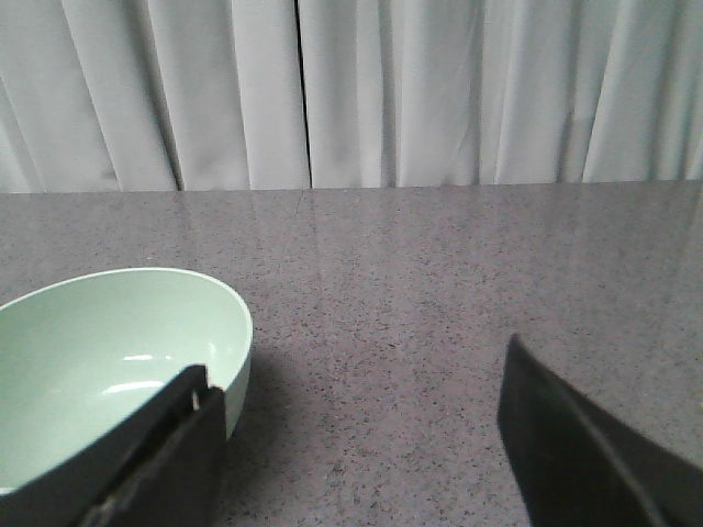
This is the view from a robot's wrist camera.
Could you figure out which of pixel (656, 331) and pixel (693, 30) is farther away? Reply in plain English. -> Probably pixel (693, 30).
Taking depth into account, what's the distance between pixel (202, 406) and pixel (267, 240) in metres? Reply in plain English. -> About 0.564m.
Find the depth of pixel (626, 40). [metres] Reply in plain English. -> Somewhere near 0.674m.
